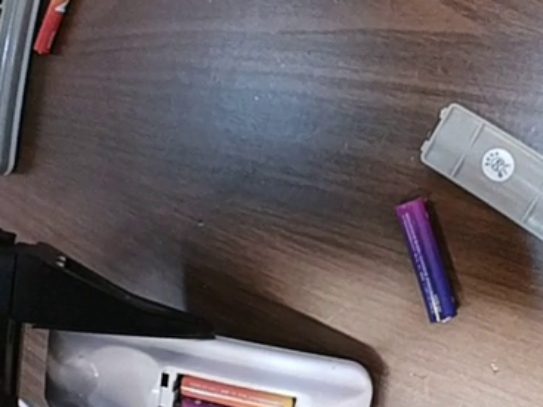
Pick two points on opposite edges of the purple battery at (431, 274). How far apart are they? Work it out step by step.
Actual size ≈ 4.3 cm
Endpoints: (409, 201), (445, 320)
Apparent size = √((445 − 409)² + (320 − 201)²) = 124 px
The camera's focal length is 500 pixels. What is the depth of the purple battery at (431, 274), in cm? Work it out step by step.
Distance from the camera = focal length × actual size / apparent size = 500 × 4.3 / 124 = 17.3 cm
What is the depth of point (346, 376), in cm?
17.9
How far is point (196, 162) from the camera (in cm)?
21.7
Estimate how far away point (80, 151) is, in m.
0.252
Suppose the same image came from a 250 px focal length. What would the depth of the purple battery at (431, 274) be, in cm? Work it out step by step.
Distance from the camera = focal length × actual size / apparent size = 250 × 4.3 / 124 = 8.7 cm
